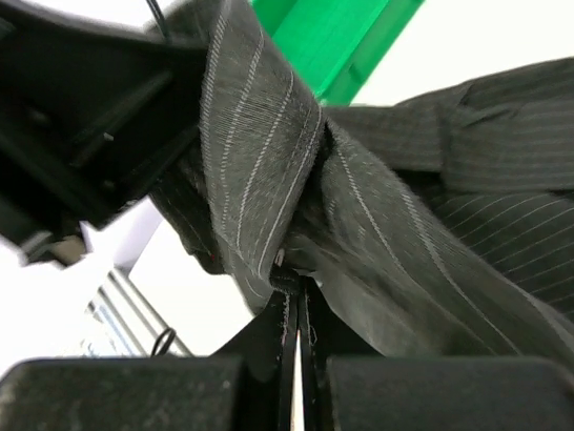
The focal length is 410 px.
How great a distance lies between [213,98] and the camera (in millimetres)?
121

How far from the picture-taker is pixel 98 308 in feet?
2.179

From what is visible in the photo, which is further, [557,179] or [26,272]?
[26,272]

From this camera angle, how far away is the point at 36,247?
0.412 ft

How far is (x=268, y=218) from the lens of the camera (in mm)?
125

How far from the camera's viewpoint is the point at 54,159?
0.404ft

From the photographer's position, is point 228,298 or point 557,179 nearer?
point 557,179

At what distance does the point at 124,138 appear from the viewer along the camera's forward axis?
0.146 m

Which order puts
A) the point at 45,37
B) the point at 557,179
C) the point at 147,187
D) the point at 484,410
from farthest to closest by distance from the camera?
the point at 557,179 → the point at 147,187 → the point at 45,37 → the point at 484,410

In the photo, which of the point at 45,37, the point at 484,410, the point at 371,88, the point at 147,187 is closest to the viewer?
the point at 484,410

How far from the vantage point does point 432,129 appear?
37.4 cm

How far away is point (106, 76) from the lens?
13.3 centimetres

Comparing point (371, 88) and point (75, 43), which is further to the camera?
point (371, 88)

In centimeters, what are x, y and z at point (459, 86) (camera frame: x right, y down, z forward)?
(17.2, -12.8, 40.6)

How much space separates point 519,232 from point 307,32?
0.456 metres

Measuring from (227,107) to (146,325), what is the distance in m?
0.532

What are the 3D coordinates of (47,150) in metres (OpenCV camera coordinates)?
(-0.069, -0.019, 0.122)

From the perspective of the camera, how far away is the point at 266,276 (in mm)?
129

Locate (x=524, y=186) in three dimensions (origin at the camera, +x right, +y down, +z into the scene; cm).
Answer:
(19.3, -2.4, 32.6)

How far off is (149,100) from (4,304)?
0.601 meters

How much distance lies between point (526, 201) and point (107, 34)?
315mm

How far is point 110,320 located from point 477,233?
0.543 metres

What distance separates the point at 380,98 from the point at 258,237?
0.428m
